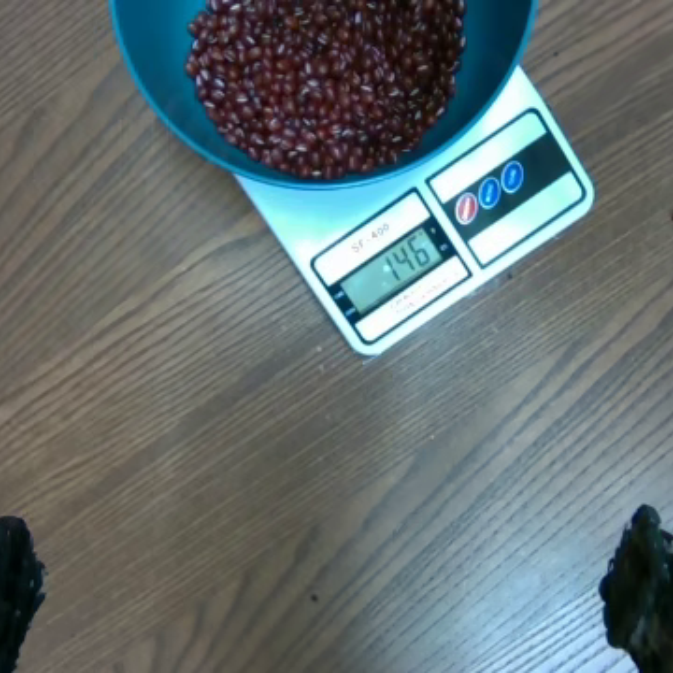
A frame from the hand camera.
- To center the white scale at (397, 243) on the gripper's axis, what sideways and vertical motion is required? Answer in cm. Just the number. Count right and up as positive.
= +3.3, -2.4
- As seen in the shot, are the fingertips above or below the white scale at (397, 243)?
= below
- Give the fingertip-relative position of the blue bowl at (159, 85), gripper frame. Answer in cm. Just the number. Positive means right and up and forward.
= -7.4, +5.6, +20.6
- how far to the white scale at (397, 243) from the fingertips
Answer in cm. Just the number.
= 24.3
